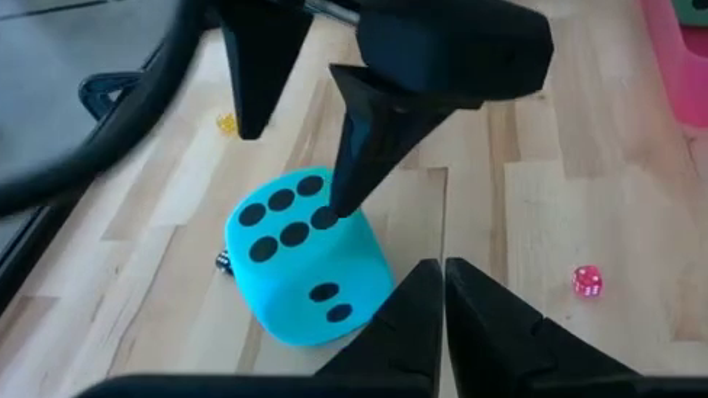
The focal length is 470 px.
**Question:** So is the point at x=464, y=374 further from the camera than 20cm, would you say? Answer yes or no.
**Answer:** no

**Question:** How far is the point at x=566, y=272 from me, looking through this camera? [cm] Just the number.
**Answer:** 28.8

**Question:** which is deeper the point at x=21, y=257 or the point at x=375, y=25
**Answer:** point at x=21, y=257

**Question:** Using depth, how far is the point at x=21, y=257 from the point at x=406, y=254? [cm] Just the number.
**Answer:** 34.0

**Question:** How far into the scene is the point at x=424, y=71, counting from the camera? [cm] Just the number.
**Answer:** 13.4

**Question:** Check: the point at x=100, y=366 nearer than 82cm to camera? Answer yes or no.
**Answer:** yes

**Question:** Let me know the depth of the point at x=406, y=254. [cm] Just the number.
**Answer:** 33.2

